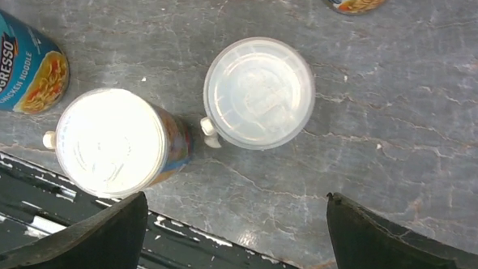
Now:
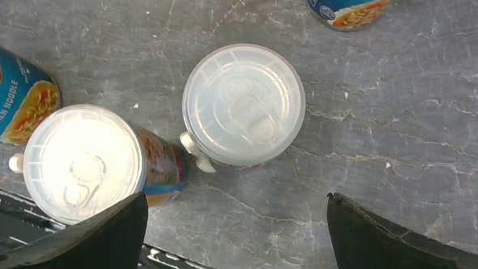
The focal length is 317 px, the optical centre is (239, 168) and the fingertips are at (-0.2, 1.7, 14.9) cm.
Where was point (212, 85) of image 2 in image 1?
[231, 75]
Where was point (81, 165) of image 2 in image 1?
[109, 145]
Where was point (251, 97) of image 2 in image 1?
[267, 88]
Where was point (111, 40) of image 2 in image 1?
[119, 10]
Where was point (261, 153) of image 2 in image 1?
[273, 140]
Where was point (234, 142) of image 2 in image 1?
[250, 128]
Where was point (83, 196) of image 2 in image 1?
[111, 172]
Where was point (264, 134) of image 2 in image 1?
[276, 122]
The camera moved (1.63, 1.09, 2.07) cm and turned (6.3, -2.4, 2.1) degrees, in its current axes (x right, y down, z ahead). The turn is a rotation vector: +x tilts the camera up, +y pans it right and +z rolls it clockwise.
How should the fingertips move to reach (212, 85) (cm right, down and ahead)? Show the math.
In image 1: (231, 75)
Lens distortion: small
Corrected for the turn = (231, 75) rotated by (-6.3, 2.4, -2.1) degrees = (242, 112)
Parallax in x = 242 - 212 = 30 px
Pixels from centre = 242 - 239 = 3 px
Depth = (focal length * move right - pixels from centre * move ahead) / parallax = (317 * 1.63 - 3 * 2.07) / 30 = (516.71 - 6.21) / 30 = 510.5 / 30 = 17.0 cm
Right of the camera = (x - centre x) * depth / focal length = (212 - 239) * 17.0 / 317 = -1.4 cm
Down from the camera = (y - centre y) * depth / focal length = (85 - 168) * 17.0 / 317 = -4.5 cm
Offset = (right, down, depth) - fingertips = (-1.4, -4.5, 17.0) - (-0.2, 1.7, 14.9) = (-1.2, -6.2, 2.1) cm
Would closing now pinch that exact spot? no
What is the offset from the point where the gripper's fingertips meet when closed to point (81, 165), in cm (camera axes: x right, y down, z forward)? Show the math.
In image 1: (109, 145)
Lens distortion: small
Corrected for the turn = (109, 145) rotated by (-6.3, 2.4, -2.1) degrees = (124, 184)
Parallax in x = 124 - 81 = 43 px
Pixels from centre = 124 - 239 = -115 px
Depth = (focal length * move right - pixels from centre * move ahead) / parallax = (317 * 1.63 - (-115) * 2.07) / 43 = (516.71 - (-238.05)) / 43 = 754.76 / 43 = 17.6 cm
Right of the camera = (x - centre x) * depth / focal length = (81 - 239) * 17.6 / 317 = -8.8 cm
Down from the camera = (y - centre y) * depth / focal length = (165 - 168) * 17.6 / 317 = -0.2 cm
Offset = (right, down, depth) - fingertips = (-8.8, -0.2, 17.6) - (-0.2, 1.7, 14.9) = (-8.6, -1.9, 2.7) cm
Would closing now pinch that exact spot? no
